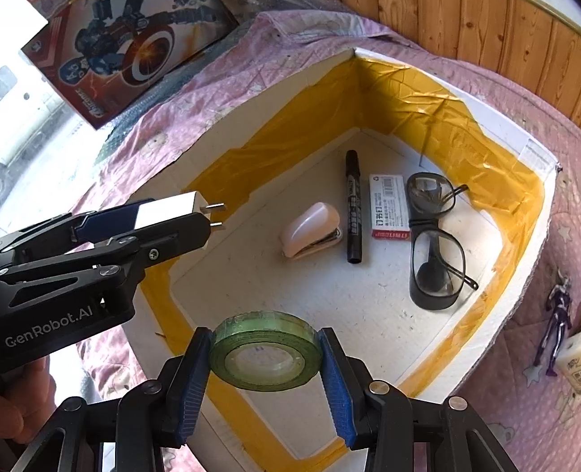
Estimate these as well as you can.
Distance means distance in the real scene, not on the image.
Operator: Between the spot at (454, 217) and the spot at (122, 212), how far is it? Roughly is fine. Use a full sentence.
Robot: distance from the spot at (122, 212) to the spot at (454, 217) is roughly 12in
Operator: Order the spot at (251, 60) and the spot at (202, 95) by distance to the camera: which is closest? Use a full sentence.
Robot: Of the spot at (251, 60) and the spot at (202, 95), the camera is closer to the spot at (202, 95).
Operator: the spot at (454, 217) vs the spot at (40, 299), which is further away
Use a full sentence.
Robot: Between the spot at (454, 217) and the spot at (40, 299), the more distant from the lens is the spot at (454, 217).
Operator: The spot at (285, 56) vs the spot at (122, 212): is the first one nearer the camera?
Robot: no
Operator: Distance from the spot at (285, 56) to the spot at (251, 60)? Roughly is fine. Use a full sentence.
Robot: Measured point to point, the spot at (251, 60) and the spot at (285, 56) are 3in apart.
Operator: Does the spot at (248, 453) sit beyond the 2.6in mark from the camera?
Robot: yes
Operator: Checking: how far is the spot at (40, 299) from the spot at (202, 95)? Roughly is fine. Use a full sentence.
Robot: distance from the spot at (40, 299) to the spot at (202, 95) is roughly 18in
